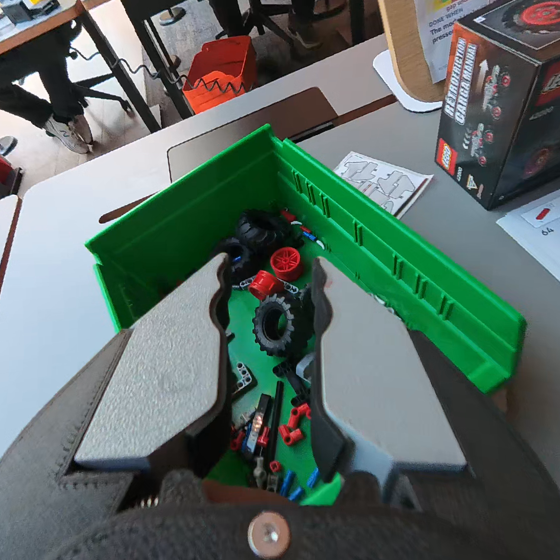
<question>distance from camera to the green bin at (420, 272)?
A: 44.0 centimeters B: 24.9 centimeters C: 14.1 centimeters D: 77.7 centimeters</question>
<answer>B</answer>
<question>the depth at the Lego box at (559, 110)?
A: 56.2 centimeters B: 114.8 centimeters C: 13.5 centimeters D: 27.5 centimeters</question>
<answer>D</answer>
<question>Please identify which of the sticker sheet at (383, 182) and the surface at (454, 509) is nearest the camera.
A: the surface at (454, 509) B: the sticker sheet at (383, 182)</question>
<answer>A</answer>
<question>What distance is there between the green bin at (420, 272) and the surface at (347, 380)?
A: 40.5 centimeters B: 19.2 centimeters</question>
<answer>B</answer>
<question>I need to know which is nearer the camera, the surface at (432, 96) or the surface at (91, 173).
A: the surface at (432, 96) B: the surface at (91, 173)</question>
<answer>A</answer>
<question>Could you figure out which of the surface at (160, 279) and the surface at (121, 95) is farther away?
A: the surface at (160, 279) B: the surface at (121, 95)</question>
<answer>B</answer>
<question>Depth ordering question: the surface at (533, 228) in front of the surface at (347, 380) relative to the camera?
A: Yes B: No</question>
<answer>B</answer>
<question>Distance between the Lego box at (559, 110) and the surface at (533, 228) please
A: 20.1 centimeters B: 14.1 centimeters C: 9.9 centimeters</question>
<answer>C</answer>
